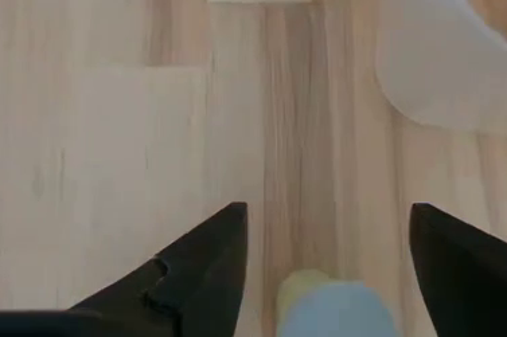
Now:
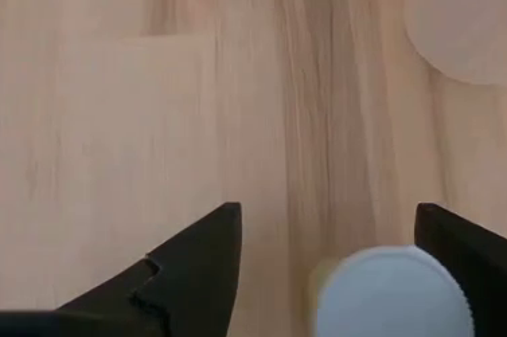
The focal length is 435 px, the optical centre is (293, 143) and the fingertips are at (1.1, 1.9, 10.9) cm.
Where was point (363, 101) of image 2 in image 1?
[334, 132]
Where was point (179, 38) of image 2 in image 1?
[177, 68]
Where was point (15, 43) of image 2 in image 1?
[25, 64]
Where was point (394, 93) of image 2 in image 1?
[361, 127]
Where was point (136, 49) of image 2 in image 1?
[137, 75]
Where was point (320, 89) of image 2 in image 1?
[297, 118]
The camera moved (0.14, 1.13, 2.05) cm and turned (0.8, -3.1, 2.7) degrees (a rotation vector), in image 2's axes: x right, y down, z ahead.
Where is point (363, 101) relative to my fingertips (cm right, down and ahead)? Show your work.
Same point in image 1: (334, 132)
Lens distortion: small
Without the rotation = (334, 132) rotated by (-0.8, 3.1, -2.7) degrees = (357, 136)
Parallax in y = 136 - 101 = 35 px
Pixels from centre = 136 - 143 = -7 px
Depth = (focal length × move down - pixels from centre × move ahead) / parallax = (435 × 1.13 - (-7) × 2.05) / 35 = (491.55 - (-14.35)) / 35 = 505.9 / 35 = 14.5 cm
Right of the camera = (x - centre x) × depth / focal length = (363 - 293) × 14.5 / 435 = 2.3 cm
Down from the camera = (y - centre y) × depth / focal length = (101 - 143) × 14.5 / 435 = -1.4 cm
Offset = (right, down, depth) - fingertips = (2.3, -1.4, 14.5) - (1.1, 1.9, 10.9) = (1.2, -3.3, 3.6) cm
If I closed now, would that point be between the fingertips? no
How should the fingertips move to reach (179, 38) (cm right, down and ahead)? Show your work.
Same point in image 1: (177, 68)
Lens distortion: small
Without the rotation = (177, 68) rotated by (-0.8, 3.1, -2.7) degrees = (199, 80)
Parallax in y = 80 - 38 = 42 px
Pixels from centre = 80 - 143 = -63 px
Depth = (focal length × move down - pixels from centre × move ahead) / parallax = (435 × 1.13 - (-63) × 2.05) / 42 = (491.55 - (-129.15)) / 42 = 620.7 / 42 = 14.8 cm
Right of the camera = (x - centre x) × depth / focal length = (179 - 293) × 14.8 / 435 = -3.9 cm
Down from the camera = (y - centre y) × depth / focal length = (38 - 143) × 14.8 / 435 = -3.6 cm
Offset = (right, down, depth) - fingertips = (-3.9, -3.6, 14.8) - (1.1, 1.9, 10.9) = (-5.0, -5.5, 3.9) cm
If I closed now, would that point be between the fingertips? no
